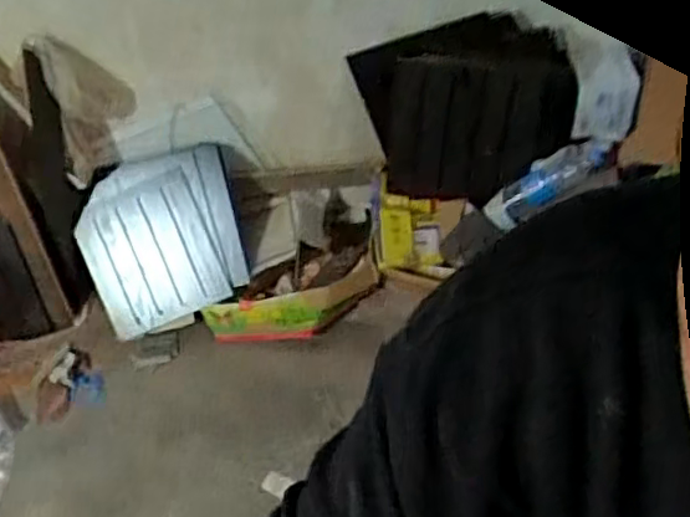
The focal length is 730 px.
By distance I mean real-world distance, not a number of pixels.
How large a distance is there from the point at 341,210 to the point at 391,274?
0.252 metres

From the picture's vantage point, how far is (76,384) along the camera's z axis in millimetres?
1715

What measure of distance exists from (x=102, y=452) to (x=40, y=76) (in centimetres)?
82.6

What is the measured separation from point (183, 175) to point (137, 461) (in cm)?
64.9

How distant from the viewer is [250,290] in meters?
1.719

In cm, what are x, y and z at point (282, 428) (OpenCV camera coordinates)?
(-13.8, 37.5, 162.5)

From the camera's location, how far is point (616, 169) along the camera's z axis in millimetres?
1407

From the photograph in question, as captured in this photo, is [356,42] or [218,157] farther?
[218,157]

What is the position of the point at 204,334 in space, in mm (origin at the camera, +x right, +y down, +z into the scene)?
(-326, 177, 1704)

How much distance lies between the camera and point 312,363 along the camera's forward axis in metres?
1.685

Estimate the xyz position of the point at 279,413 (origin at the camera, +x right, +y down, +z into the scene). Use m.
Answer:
(-0.147, 0.345, 1.639)

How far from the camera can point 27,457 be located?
1627mm

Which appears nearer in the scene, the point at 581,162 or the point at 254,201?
the point at 581,162

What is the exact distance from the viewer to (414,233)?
160.9cm

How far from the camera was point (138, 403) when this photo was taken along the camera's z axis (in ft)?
5.522

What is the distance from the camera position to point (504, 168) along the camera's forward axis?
1.433 m

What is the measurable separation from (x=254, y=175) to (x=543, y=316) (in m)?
1.548

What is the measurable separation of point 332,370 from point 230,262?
0.340 meters

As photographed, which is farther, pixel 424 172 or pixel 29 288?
pixel 29 288

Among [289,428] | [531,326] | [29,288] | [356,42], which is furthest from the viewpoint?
[29,288]

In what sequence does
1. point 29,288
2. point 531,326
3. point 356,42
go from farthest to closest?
point 29,288, point 356,42, point 531,326

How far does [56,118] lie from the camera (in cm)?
162.6

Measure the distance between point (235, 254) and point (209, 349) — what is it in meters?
0.230
